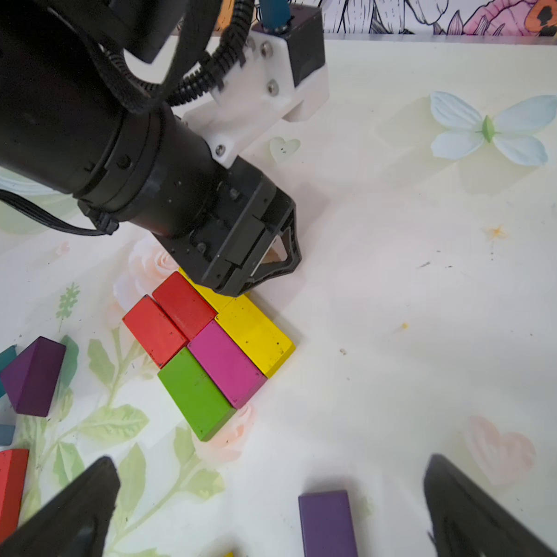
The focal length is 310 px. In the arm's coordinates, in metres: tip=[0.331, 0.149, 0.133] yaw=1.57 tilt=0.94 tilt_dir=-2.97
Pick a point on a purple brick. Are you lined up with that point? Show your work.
Purple brick: at (326, 520)
Spot straight below the gripper: (314, 461)
Offset right in the image ≈ 0.006 m
Offset up in the image ≈ -0.027 m
Image right, in the arm's axes = (cos(yaw), sin(yaw)) = (cos(1.57), sin(1.57)) = (0.001, 1.000)
Image up, in the arm's axes = (-sin(yaw), cos(yaw)) = (-1.000, 0.001)
Move = offset right × image right + offset up × image up = 0.006 × (0.001, 1.000) + (-0.027) × (-1.000, 0.001) = (0.027, 0.006) m
Goal = tip + move = (0.331, 0.149) + (0.027, 0.006) = (0.358, 0.155) m
Length of the move = √(0.027² + 0.006²) = 0.028 m
Lined up (within 0.02 m)? 0.028 ≥ 0.02, so no
